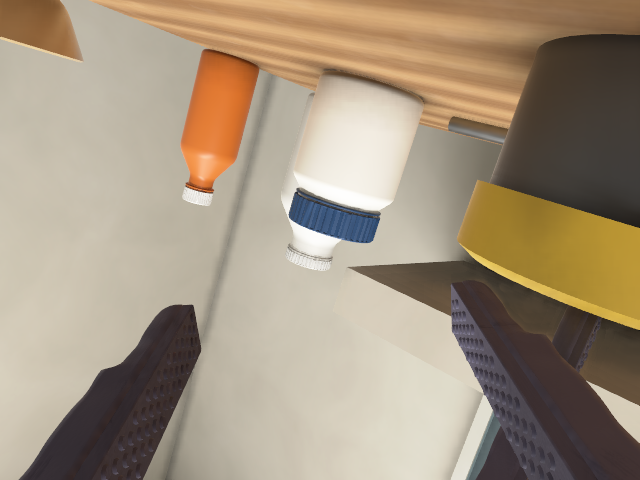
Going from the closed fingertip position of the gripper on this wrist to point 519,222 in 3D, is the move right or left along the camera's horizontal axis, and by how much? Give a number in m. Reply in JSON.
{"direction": "right", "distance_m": 0.067}

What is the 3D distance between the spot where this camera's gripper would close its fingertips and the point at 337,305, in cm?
70.1

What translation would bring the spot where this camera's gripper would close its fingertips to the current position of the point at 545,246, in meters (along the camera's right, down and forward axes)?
(0.072, -0.023, 0.002)

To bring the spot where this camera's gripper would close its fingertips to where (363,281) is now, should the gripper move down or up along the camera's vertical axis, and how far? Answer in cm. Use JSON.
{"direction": "down", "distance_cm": 4.2}

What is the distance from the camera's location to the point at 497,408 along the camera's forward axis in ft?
0.397

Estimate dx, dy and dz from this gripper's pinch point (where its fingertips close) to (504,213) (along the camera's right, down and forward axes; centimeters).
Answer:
(6.4, -3.4, 1.6)

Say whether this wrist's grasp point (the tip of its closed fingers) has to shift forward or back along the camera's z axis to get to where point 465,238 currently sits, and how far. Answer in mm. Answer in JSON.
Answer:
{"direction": "forward", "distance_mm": 37}

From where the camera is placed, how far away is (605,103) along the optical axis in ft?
0.534

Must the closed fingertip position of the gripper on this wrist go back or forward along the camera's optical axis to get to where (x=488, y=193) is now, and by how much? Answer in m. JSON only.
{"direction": "forward", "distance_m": 0.027}

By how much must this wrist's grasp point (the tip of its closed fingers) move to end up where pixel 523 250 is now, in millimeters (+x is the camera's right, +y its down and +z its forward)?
(67, -21, 7)

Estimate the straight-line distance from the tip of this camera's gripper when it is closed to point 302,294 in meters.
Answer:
1.409

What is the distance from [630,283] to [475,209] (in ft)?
0.202

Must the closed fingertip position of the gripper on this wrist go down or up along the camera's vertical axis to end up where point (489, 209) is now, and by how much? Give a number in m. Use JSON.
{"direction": "up", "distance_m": 0.036}

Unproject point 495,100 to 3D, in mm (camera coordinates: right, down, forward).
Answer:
(121, -96, 359)

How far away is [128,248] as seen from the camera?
146.4cm

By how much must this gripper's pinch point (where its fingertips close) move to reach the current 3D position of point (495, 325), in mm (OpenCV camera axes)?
(43, -3, -35)

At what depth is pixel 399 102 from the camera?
438 mm

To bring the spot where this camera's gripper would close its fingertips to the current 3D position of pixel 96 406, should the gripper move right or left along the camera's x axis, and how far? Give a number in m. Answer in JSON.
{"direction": "left", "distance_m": 0.050}

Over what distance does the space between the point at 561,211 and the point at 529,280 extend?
25 mm

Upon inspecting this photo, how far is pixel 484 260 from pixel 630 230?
4.9 centimetres
